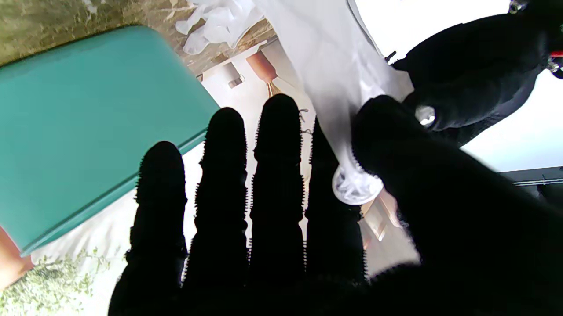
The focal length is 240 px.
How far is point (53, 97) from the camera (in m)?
0.215
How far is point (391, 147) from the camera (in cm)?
7.2
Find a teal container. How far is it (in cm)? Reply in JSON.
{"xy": [102, 97], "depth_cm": 23.5}
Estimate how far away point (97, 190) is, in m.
0.214
